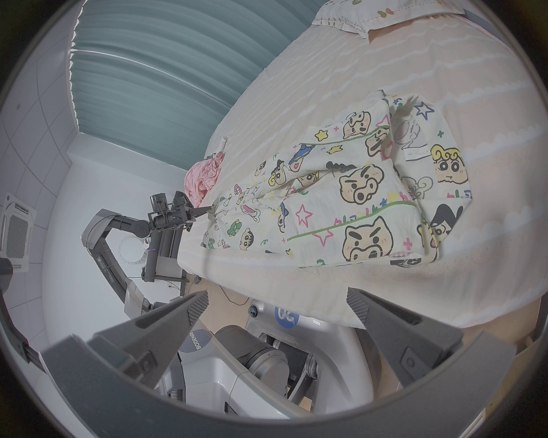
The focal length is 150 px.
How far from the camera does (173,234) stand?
222.7cm

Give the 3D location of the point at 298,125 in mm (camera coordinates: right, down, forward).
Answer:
(55, -206, 289)

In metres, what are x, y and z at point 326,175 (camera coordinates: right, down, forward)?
(0.076, -0.062, 0.198)

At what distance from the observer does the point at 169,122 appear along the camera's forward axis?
1.484 m

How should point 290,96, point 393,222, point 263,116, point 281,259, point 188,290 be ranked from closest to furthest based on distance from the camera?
point 393,222, point 281,259, point 290,96, point 263,116, point 188,290

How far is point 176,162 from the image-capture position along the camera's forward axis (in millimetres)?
2243

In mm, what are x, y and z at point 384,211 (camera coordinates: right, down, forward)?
(91, -7, 104)

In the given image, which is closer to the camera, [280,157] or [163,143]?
[280,157]

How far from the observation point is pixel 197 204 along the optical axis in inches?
33.19

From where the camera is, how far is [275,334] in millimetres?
395

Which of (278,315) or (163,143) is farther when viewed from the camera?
(163,143)

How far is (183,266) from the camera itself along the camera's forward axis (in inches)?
35.13

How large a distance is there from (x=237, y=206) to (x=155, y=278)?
264.7 centimetres

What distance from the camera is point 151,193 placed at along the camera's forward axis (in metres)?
2.071

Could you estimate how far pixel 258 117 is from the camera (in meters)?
0.499

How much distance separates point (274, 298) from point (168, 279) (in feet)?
9.203

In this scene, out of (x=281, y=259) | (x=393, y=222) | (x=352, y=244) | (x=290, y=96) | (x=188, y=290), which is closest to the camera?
(x=393, y=222)

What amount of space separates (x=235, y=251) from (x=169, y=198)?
2.631 metres

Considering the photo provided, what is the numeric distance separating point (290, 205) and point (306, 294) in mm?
122

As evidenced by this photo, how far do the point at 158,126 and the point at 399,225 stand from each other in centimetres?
255.7

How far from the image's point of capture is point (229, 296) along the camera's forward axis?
1.156m

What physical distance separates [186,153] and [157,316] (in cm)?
268.3

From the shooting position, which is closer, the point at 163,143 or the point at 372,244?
the point at 372,244
